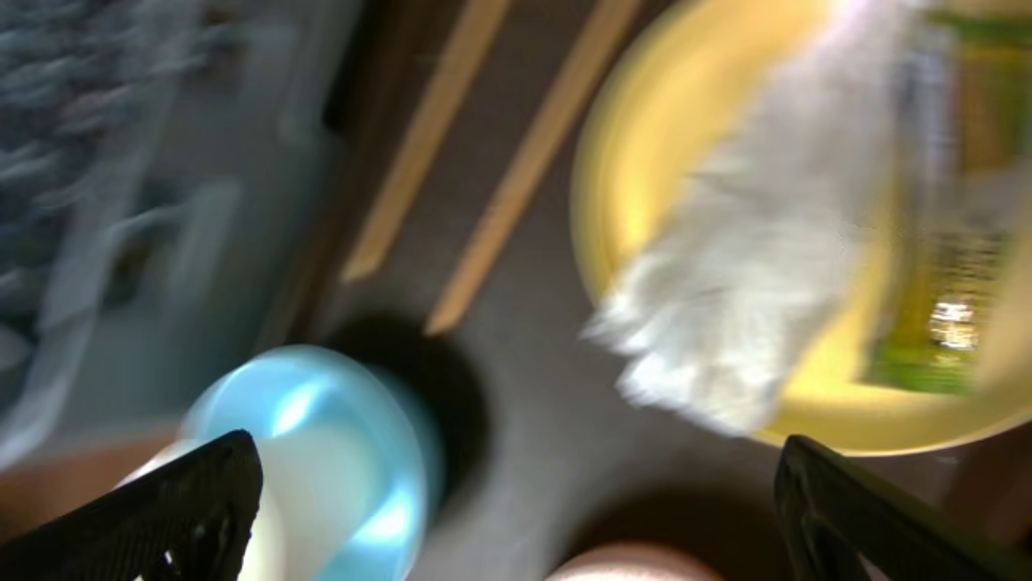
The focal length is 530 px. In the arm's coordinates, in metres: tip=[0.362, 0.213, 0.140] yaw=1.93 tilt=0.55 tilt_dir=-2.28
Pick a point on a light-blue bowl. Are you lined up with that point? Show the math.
Light-blue bowl: at (299, 388)
Spot straight below the gripper: (606, 382)
Gap right in the picture: about -0.149 m
Gap up in the picture: about -0.006 m
Picture right, in the arm's axes = (cos(yaw), sin(yaw)) = (cos(1.93), sin(1.93)) = (-0.352, 0.936)
Picture up, in the arm's axes = (-sin(yaw), cos(yaw)) = (-0.936, -0.352)
Move = gap right * picture right + gap up * picture up = -0.149 * (-0.352, 0.936) + (-0.006) * (-0.936, -0.352) = (0.058, -0.137) m
Target = tip + move = (0.362, 0.213) + (0.058, -0.137) = (0.420, 0.076) m
Distance to move = sqrt(0.058^2 + (-0.137)^2) = 0.149 m
Lined up (within 0.02 m)? 0.149 >= 0.02, so no
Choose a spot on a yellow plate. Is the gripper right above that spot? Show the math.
Yellow plate: at (686, 81)
Spot straight below the gripper: (606, 382)
Gap right in the picture: about 0.036 m
Gap up in the picture: about 0.127 m
Picture right, in the arm's axes = (cos(yaw), sin(yaw)) = (cos(1.93), sin(1.93)) = (-0.352, 0.936)
Picture up, in the arm's axes = (-sin(yaw), cos(yaw)) = (-0.936, -0.352)
Move = gap right * picture right + gap up * picture up = 0.036 * (-0.352, 0.936) + 0.127 * (-0.936, -0.352) = (-0.132, -0.011) m
Target = tip + move = (0.362, 0.213) + (-0.132, -0.011) = (0.230, 0.202) m
Distance to move = sqrt((-0.132)^2 + (-0.011)^2) = 0.132 m
Lined up (within 0.02 m)? 0.132 >= 0.02, so no
